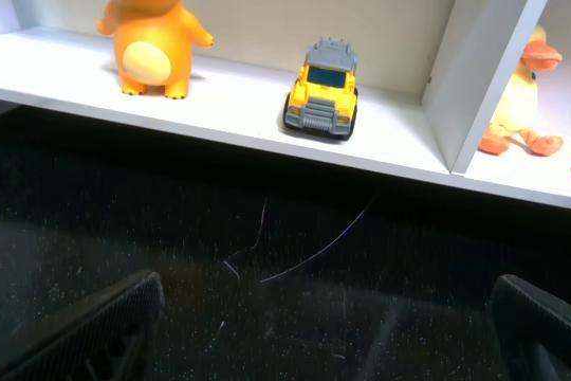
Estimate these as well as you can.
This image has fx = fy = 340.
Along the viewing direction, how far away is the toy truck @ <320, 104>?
0.283 m
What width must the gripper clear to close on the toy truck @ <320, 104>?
0.052 m
